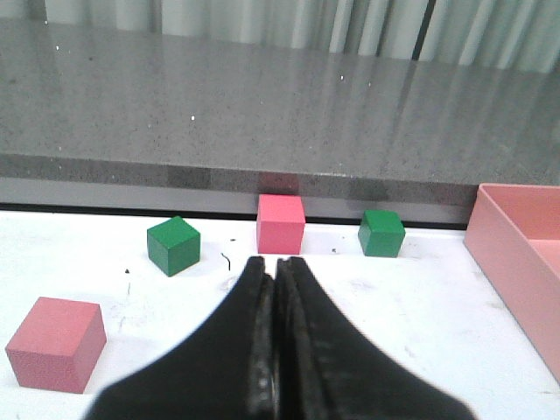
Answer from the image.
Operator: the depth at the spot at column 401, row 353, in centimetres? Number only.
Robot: 48.7
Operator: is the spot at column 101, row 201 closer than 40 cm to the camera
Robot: no
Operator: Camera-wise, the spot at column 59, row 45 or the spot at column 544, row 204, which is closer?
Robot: spot at column 544, row 204
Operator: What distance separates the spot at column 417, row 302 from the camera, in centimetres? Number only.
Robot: 55.6
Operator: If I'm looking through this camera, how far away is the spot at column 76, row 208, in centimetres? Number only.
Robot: 62.3
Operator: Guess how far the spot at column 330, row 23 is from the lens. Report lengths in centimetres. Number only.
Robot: 113.4
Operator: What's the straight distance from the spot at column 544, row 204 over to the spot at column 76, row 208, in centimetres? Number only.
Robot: 69.0
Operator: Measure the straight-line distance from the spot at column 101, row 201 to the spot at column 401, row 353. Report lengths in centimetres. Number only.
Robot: 44.8
